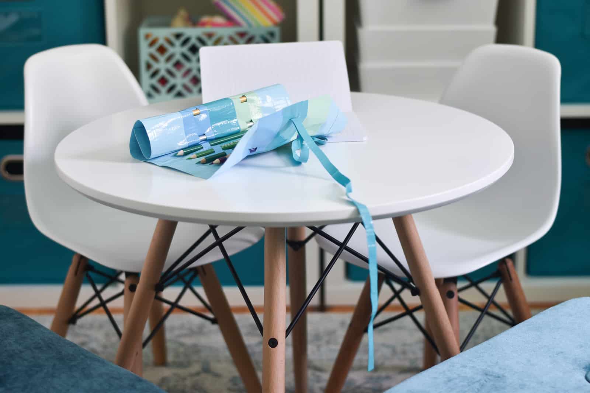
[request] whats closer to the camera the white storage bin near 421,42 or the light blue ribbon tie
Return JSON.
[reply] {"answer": "light blue ribbon tie"}
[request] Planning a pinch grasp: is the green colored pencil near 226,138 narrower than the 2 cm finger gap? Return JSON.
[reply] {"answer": true}
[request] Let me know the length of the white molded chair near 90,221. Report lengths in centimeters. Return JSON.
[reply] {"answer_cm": 61}
